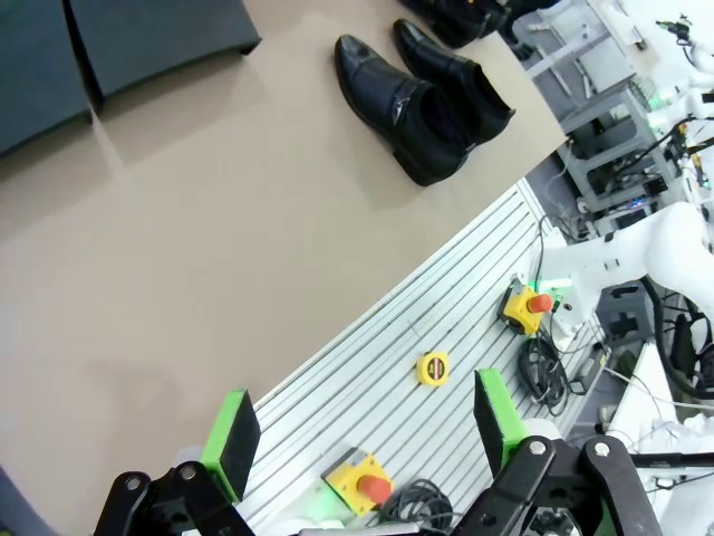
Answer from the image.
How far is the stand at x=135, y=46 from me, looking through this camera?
14.0 in
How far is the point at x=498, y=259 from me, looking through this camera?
33.3 in
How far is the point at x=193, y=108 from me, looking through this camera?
17.7 in
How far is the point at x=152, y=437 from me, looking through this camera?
14.1 in
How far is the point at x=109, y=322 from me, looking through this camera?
14.3 in
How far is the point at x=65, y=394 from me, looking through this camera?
12.7 in
